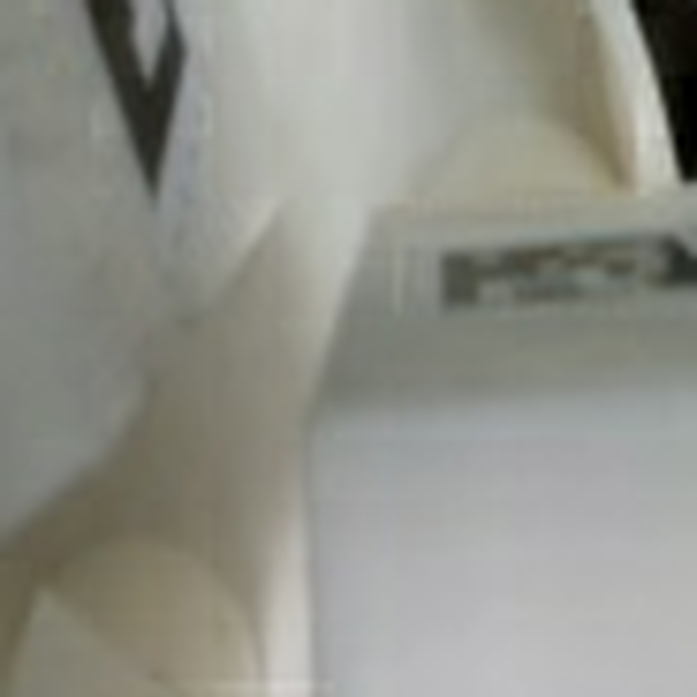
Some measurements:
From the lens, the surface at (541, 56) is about 0.141 m away.
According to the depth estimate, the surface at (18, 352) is 0.070 m from the camera.
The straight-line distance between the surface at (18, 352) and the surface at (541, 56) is 0.085 m.
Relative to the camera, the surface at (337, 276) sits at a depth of 0.150 m.
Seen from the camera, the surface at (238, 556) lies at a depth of 0.157 m.
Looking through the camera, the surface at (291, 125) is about 0.145 m away.
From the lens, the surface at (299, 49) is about 0.143 m away.
